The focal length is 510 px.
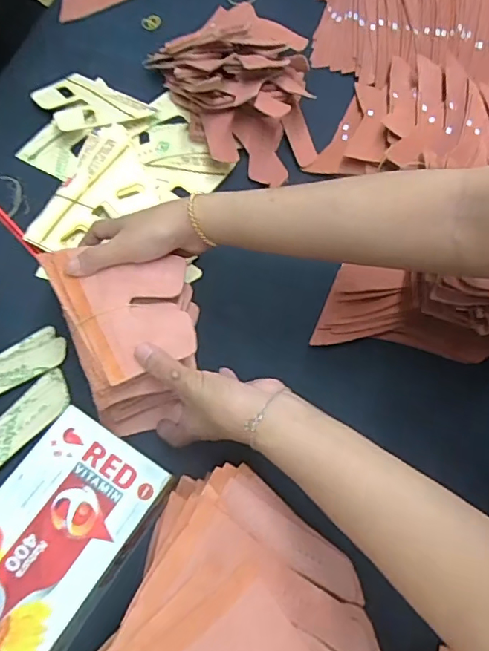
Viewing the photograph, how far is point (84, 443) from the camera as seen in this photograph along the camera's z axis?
437 mm

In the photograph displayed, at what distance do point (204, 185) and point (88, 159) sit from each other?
13.4 centimetres

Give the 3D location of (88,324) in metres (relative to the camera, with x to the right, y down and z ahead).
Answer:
(-0.130, -0.002, 0.439)

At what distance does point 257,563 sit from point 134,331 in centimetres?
20.3

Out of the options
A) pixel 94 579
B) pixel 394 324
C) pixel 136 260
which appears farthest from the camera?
pixel 394 324

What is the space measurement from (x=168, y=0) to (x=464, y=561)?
0.783m

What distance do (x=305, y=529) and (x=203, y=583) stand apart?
0.107 metres

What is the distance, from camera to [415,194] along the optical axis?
34.1 centimetres

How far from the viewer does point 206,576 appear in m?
0.337

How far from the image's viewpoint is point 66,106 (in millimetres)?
622

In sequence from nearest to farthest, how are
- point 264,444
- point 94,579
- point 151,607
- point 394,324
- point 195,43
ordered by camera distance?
point 151,607
point 264,444
point 94,579
point 394,324
point 195,43

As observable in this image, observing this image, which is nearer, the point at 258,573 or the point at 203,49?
the point at 258,573

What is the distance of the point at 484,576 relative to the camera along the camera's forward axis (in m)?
0.279

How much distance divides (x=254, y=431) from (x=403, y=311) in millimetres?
216

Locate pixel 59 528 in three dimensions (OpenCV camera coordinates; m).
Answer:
(-0.140, 0.155, 0.413)

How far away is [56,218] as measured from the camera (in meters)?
0.562

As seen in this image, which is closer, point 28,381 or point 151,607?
point 151,607

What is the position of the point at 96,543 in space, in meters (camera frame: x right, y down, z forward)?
(-0.111, 0.165, 0.410)

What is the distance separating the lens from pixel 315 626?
1.161 ft

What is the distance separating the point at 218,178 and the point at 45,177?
201 millimetres

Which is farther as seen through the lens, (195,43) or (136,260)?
(195,43)

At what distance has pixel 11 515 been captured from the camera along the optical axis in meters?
0.418

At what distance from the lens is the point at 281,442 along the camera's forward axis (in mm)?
357
